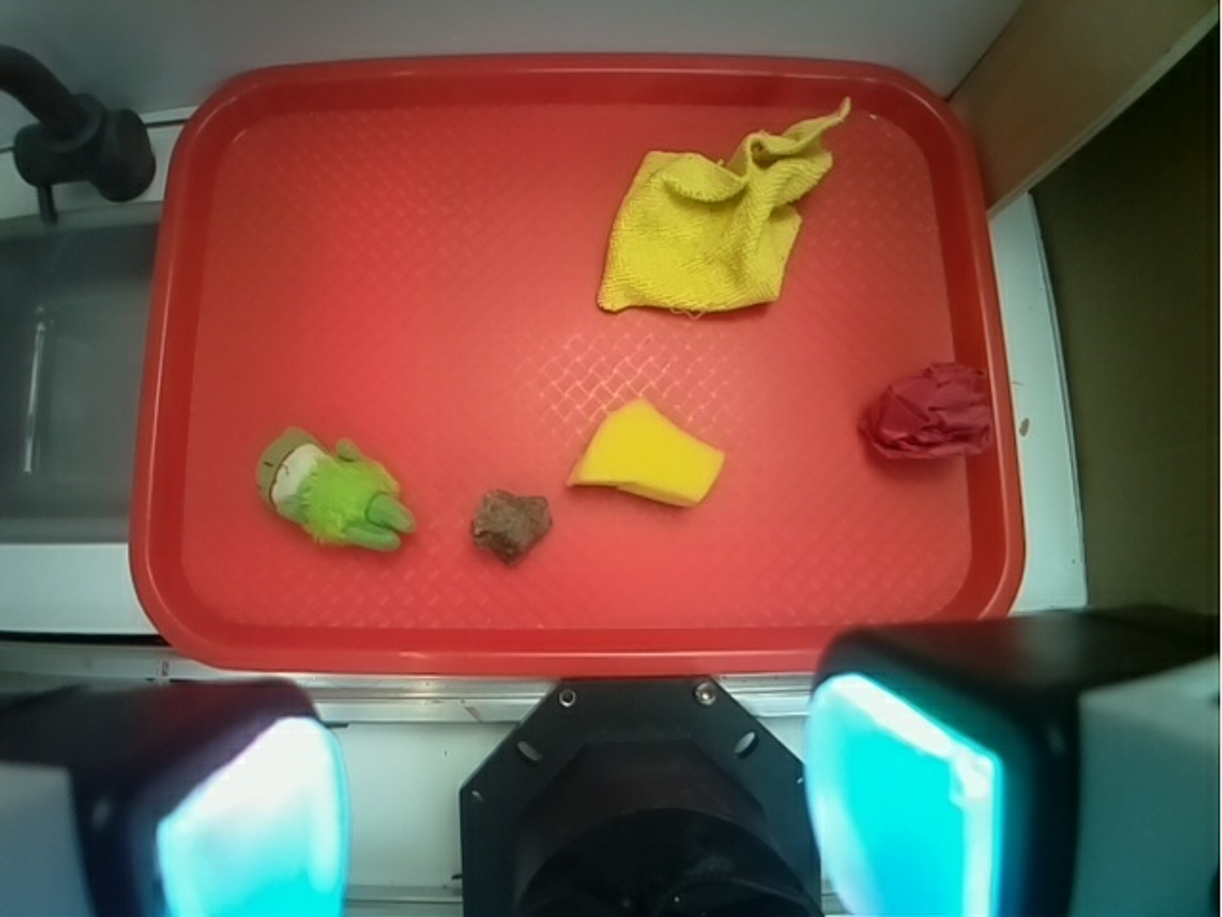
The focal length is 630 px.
Prompt: dist the brown rock at (508, 522) to the red tray at (573, 117)?
Response: Close to 21.0 cm.

Prompt: Tell me which of the yellow sponge and the red tray sits nearer to the lens.
Response: I'd say the yellow sponge.

Prompt: will need to grip the red tray, how wide is it
Response: About 40.3 cm, judging by the image.

